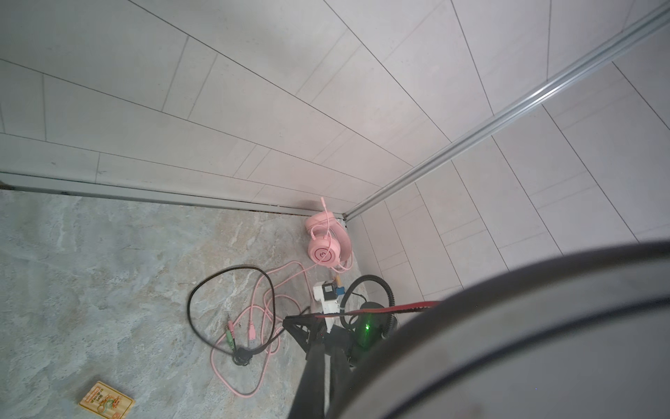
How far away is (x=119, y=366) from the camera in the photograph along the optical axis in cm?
36.3

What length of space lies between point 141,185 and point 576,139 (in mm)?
1029

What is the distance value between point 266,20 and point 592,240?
2.675ft

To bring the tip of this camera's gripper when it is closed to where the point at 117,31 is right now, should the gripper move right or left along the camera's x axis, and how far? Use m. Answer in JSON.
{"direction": "left", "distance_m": 0.237}

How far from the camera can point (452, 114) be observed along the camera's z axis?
610 millimetres

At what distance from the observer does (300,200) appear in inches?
31.46

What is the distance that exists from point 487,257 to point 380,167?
40.8 centimetres

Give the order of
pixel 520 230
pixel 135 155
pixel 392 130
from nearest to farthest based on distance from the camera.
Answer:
pixel 135 155 < pixel 392 130 < pixel 520 230

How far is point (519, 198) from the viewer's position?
2.150ft

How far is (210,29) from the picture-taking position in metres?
0.296

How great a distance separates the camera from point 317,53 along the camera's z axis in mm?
364

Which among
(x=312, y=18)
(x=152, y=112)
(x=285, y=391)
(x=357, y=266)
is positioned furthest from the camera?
(x=357, y=266)

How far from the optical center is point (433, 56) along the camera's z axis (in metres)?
0.430

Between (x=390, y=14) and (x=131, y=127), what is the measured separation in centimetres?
43.3

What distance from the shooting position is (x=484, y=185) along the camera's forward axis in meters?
0.711

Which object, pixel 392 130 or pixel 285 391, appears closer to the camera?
pixel 285 391

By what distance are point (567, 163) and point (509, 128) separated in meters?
0.162

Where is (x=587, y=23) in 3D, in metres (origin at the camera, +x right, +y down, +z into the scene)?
(0.525, -0.370, 0.468)

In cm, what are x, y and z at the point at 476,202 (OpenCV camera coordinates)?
(47.3, -5.8, 72.4)

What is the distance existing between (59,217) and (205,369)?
0.346 metres

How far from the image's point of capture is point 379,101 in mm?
496

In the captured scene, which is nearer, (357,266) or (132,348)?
(132,348)

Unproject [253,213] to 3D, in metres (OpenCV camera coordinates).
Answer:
(-0.199, -0.024, 0.666)

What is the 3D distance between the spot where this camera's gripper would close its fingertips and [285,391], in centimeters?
53.5

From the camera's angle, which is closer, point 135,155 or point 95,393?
point 95,393

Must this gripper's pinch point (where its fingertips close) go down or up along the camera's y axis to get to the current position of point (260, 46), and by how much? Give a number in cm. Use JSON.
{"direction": "up", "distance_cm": 28.4}

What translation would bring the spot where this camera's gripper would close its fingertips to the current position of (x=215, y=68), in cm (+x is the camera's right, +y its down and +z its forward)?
(-15.6, -26.0, 24.6)
